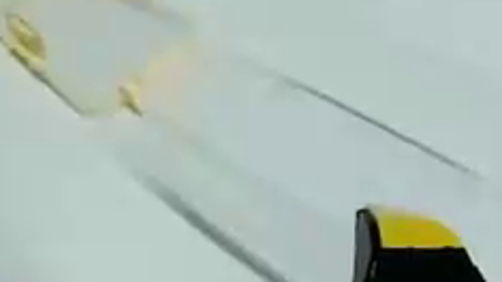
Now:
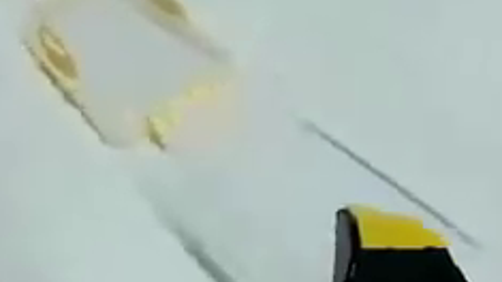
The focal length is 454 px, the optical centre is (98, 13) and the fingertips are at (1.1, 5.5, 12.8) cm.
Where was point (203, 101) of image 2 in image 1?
[174, 67]
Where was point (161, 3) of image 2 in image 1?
out of view
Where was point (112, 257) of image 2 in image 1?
[97, 225]
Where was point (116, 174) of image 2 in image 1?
[92, 143]
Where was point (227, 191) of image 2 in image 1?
[209, 148]
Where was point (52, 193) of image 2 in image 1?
[30, 169]
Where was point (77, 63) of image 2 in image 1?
[45, 43]
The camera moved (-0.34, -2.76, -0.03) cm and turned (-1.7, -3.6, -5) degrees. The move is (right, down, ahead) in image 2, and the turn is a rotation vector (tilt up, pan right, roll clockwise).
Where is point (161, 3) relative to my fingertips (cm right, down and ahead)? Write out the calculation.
Same point in image 1: out of view, so can't triangulate
Depth ~ 37.0 cm
Right of the camera = (x - centre x) * depth / focal length = (161 - 98) * 37.0 / 454 = 5.1 cm
Down from the camera = (y - centre y) * depth / focal length = (3 - 13) * 37.0 / 454 = -0.8 cm
From the fingertips = (right, down, depth) - fingertips = (5.1, -0.8, 37.0) - (1.1, 5.5, 12.8) = (4.0, -6.3, 24.2) cm
Between the fingers? no
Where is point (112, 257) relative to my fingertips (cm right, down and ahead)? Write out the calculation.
Same point in image 1: (97, 225)
Lens distortion: too large to triangulate
Depth ~ 21.3 cm
Right of the camera ~ 0.7 cm
Down from the camera ~ 12.7 cm
From the fingertips = (right, down, depth) - fingertips = (0.7, 12.7, 21.3) - (1.1, 5.5, 12.8) = (-0.4, 7.2, 8.5) cm
Between the fingers? no
